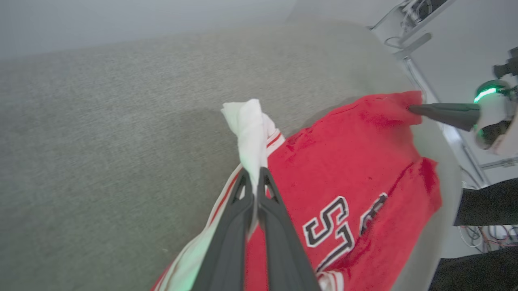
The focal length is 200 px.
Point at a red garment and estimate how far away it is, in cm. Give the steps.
Position in the image: (357, 180)
Edge pixels: (335, 109), (403, 266)
Size in the image = sqrt((403 - 335)**2 + (266 - 109)**2) = 171 px
Real size ~ 23.1 cm
Distance = focal length * real size / size in the image = 200 * 23.1 / 171 = 27.0 cm
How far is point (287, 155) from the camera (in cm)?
24.7
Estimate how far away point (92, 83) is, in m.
0.197
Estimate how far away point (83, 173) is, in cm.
16.2
